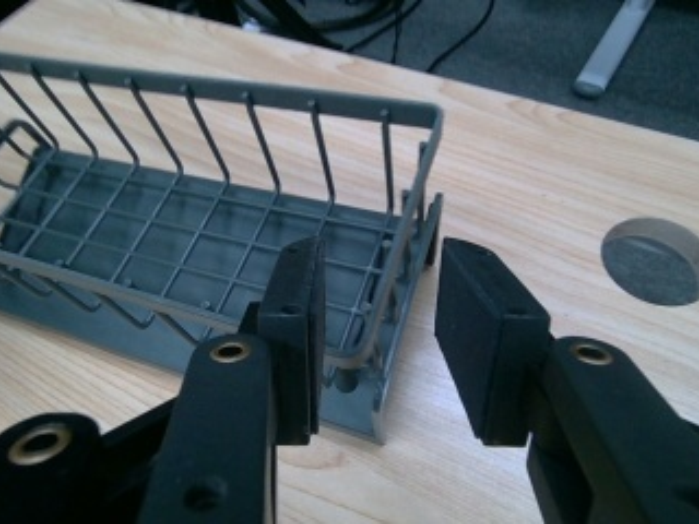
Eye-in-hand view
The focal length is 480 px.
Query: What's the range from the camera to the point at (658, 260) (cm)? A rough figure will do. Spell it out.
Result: Twenty-four centimetres
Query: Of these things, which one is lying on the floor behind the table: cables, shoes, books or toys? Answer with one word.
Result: Cables
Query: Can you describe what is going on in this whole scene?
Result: A grey wire rack with a solid tray under it sits on a light wood-grain table, with two black gripper fingers close to its right end. The table has a round hole on the right. Beyond the table edge there is a dark carpeted floor with some black cables and a pale metal leg.
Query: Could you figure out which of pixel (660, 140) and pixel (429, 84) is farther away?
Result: Pixel (429, 84)
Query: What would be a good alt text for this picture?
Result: A black gripper reaches toward the end of a grey wire rack on a light wooden table.
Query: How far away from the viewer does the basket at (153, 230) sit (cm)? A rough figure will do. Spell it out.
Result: Twenty-four centimetres
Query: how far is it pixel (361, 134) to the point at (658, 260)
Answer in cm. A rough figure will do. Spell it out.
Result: Eighteen centimetres
